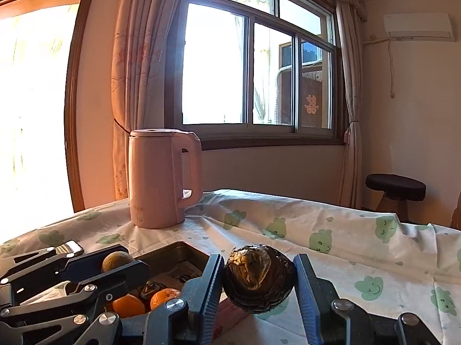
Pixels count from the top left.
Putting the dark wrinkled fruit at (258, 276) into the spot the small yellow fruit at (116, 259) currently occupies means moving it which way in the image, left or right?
left
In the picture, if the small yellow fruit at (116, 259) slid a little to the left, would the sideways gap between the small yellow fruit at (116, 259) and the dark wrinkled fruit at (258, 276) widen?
yes
